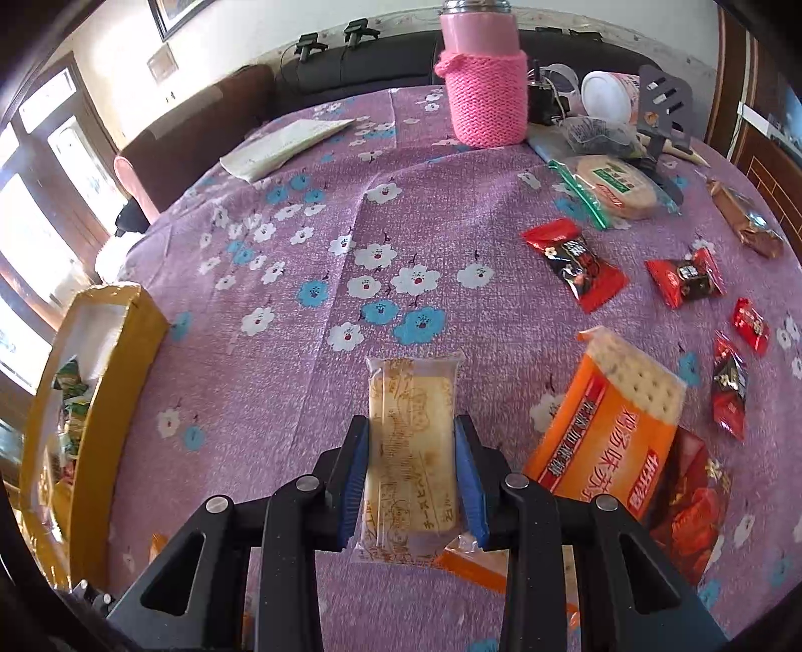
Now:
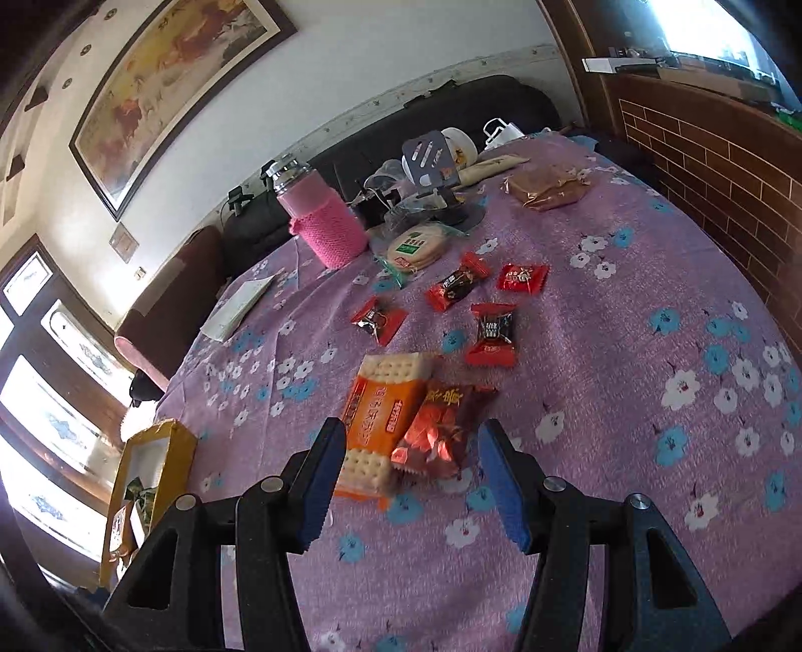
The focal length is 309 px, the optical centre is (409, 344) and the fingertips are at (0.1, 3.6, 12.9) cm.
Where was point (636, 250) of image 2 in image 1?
out of view
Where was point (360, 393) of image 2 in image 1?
[594, 403]
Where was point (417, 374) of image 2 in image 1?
[676, 416]
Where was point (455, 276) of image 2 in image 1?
[696, 269]
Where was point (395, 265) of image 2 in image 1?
[596, 192]
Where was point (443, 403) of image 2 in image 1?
[721, 490]
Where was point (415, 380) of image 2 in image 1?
[674, 426]
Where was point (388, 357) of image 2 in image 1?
[637, 356]
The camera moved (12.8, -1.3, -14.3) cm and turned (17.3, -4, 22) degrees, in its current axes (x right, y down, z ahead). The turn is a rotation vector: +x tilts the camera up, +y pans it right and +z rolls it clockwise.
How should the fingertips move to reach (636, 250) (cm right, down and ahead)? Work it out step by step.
In image 1: out of view, so can't triangulate
Estimated depth ~ 19.9 cm
Right of the camera ~ 19.1 cm
Down from the camera ~ -8.0 cm
From the fingertips = (right, down, depth) - fingertips = (19.1, -8.0, 19.9) - (0.1, 3.6, 12.9) = (19.0, -11.6, 7.0) cm
Would closing now pinch that exact spot? no
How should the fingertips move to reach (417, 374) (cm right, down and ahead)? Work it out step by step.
In image 1: (676, 416)
Lens distortion: too large to triangulate
Estimated depth ~ 22.3 cm
Right of the camera = (x - centre x) * depth / focal length = (417 - 409) * 22.3 / 309 = 0.6 cm
Down from the camera = (y - centre y) * depth / focal length = (374 - 344) * 22.3 / 309 = 2.2 cm
From the fingertips = (right, down, depth) - fingertips = (0.6, 2.2, 22.3) - (0.1, 3.6, 12.9) = (0.5, -1.4, 9.4) cm
Would closing now pinch that exact spot? no
